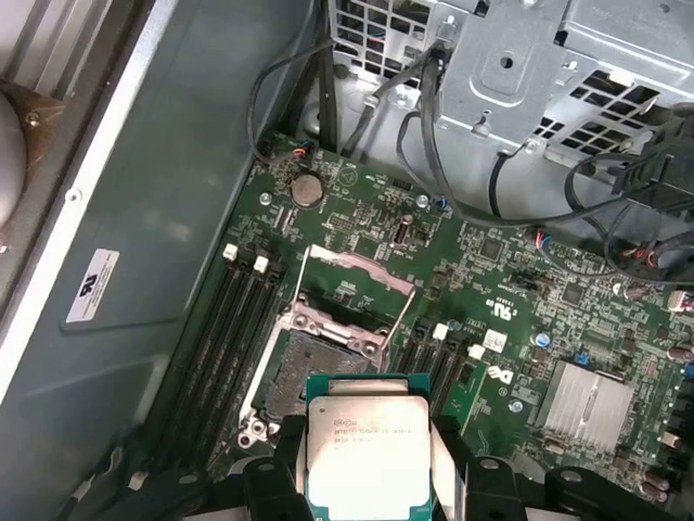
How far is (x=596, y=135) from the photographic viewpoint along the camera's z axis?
25.7 cm

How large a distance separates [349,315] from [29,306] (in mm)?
175

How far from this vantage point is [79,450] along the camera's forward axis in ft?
0.698

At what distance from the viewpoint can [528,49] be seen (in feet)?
0.649

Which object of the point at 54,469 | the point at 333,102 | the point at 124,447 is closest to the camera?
the point at 54,469

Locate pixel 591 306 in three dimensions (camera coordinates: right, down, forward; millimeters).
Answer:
(156, 26, 270)

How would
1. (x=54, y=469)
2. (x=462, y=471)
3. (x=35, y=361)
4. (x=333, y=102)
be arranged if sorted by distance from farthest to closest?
(x=333, y=102) → (x=54, y=469) → (x=35, y=361) → (x=462, y=471)

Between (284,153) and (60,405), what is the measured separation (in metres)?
0.175

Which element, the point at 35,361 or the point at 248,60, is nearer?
the point at 35,361

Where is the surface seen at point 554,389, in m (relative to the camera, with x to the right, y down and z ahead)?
(0.129, 0.076, 0.261)

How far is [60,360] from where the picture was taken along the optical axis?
0.542ft

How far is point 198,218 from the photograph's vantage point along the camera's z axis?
0.238 meters

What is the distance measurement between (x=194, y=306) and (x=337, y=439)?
0.163 meters

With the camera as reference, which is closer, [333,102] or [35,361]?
[35,361]

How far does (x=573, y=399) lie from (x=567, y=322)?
4.7cm

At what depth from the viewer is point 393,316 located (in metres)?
0.272

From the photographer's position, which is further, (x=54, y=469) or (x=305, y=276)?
(x=305, y=276)

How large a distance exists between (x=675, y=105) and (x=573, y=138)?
6.5 centimetres

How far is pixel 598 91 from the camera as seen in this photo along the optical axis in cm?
21.9

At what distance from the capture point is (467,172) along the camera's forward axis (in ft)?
0.945

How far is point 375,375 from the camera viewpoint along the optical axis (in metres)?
0.161

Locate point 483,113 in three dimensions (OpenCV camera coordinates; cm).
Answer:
(6.4, -7.0, 19.7)
